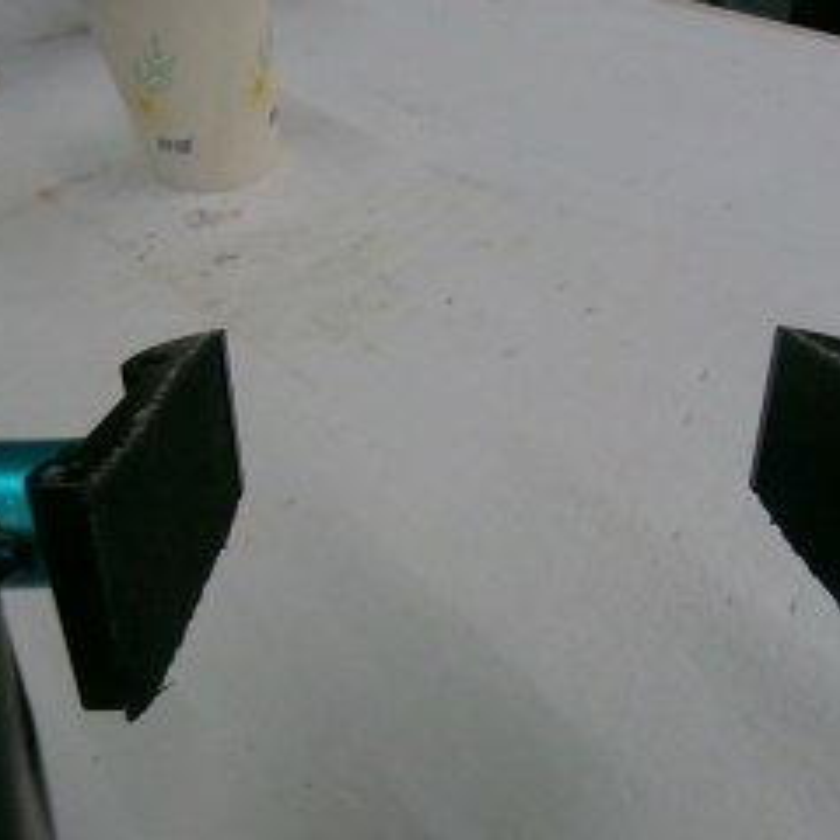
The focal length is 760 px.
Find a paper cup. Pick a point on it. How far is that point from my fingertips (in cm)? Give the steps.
Where the fingertips would meet: at (497, 463), depth ~ 11.2 cm
Paper cup: at (187, 47), depth ~ 26.0 cm
Ahead = object depth - fingertip depth = 26.0 - 11.2 = 14.8 cm
Right of the fingertips ~ -9.5 cm
Down from the fingertips ~ -13.4 cm
Straight-line distance = sqrt(ahead**2 + right**2 + down**2) = sqrt(14.8**2 + (-9.5)**2 + (-13.4)**2) = 22.1 cm
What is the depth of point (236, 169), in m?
0.299
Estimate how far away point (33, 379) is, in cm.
22.5
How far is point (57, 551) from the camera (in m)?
0.074
